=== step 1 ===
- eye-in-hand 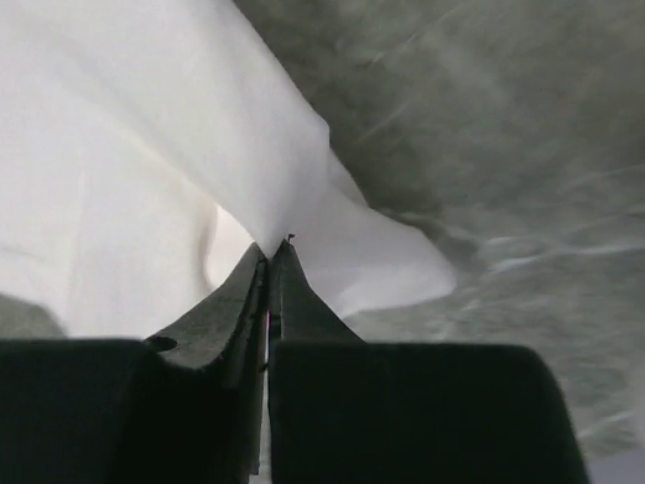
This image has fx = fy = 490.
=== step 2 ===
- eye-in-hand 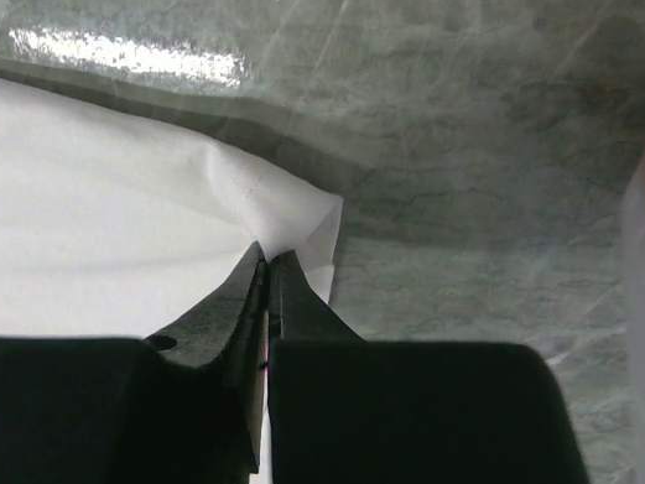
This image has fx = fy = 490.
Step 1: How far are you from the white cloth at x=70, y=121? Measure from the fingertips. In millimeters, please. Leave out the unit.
123

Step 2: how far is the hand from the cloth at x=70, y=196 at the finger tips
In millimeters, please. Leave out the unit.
76

